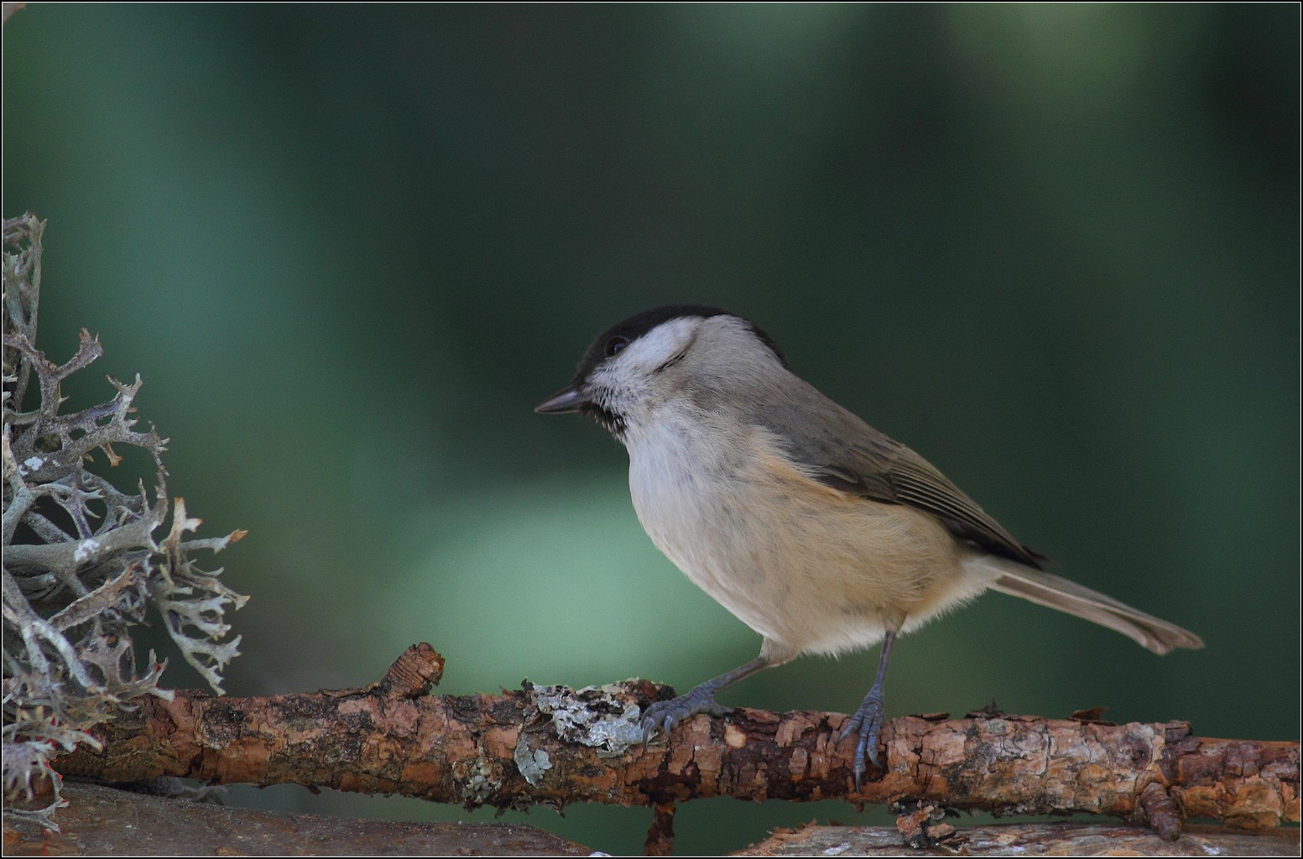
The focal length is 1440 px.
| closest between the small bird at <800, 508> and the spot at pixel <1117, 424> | The small bird at <800, 508> |
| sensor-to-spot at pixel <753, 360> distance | 9.9 inches |
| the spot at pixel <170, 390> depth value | 9.9 inches |
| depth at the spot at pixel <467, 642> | 10.1 inches |
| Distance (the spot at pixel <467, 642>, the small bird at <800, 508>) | 2.7 inches |
